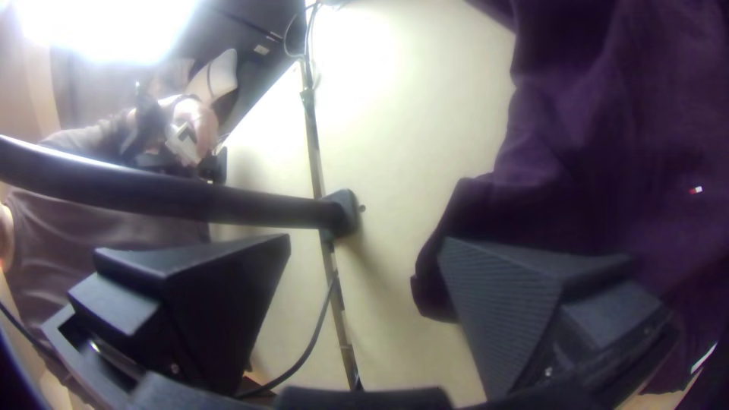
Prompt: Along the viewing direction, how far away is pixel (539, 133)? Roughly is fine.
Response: 12 cm

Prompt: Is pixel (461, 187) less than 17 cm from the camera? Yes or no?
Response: yes

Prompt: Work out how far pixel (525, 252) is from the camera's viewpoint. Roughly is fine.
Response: 6 cm

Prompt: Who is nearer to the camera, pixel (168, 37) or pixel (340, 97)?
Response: pixel (340, 97)

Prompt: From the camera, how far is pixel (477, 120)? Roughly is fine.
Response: 18 cm

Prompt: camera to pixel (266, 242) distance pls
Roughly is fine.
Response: 9 cm

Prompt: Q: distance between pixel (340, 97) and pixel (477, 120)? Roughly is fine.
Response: 16 cm

